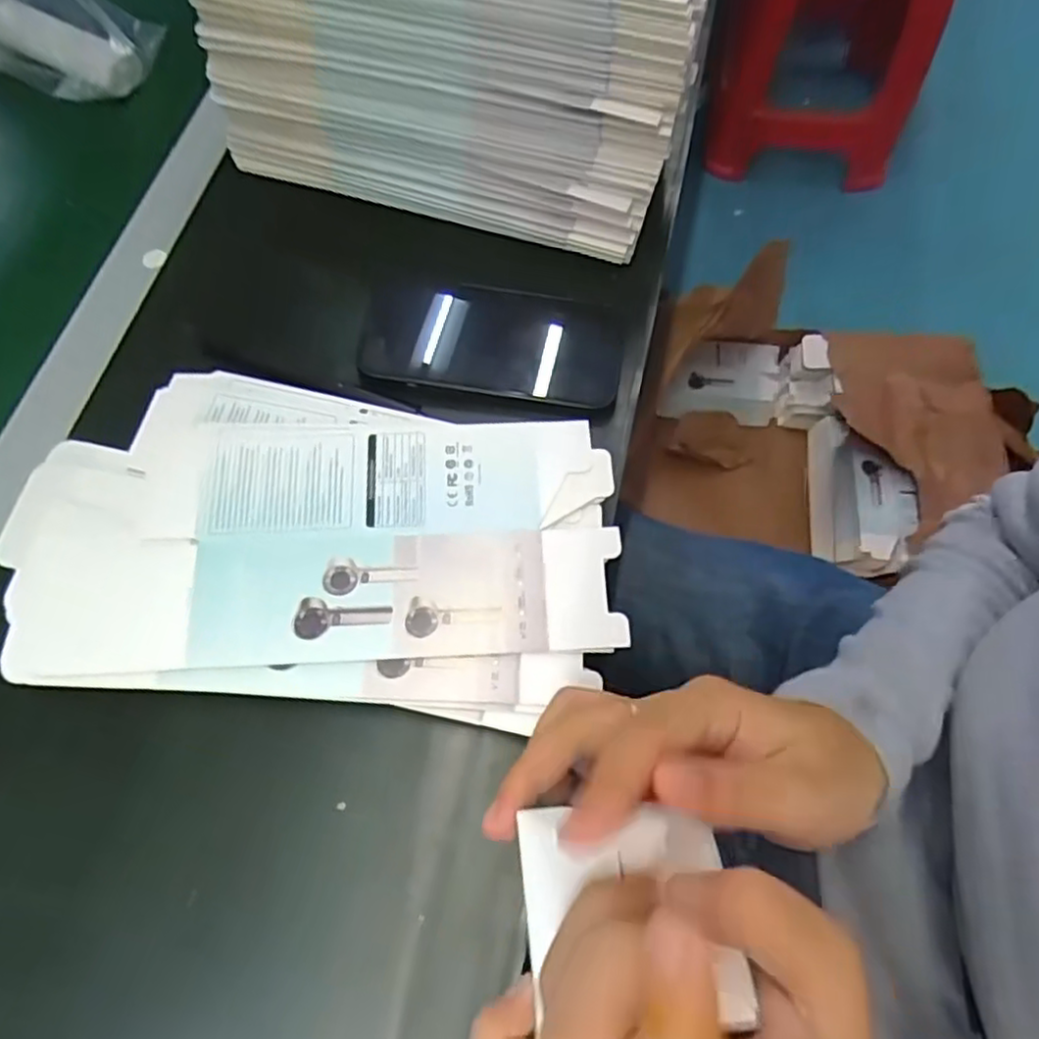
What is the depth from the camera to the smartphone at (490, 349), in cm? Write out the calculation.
Edges: (364, 325), (622, 364)
True size across the line of sight ~ 15.2 cm
Size in the image = sqrt((622 - 364)**2 + (364 - 325)**2) = 261 px
Focal length ~ 690 px
Distance from the camera = focal length * true size / size in the image = 690 * 15.2 / 261 = 40.2 cm
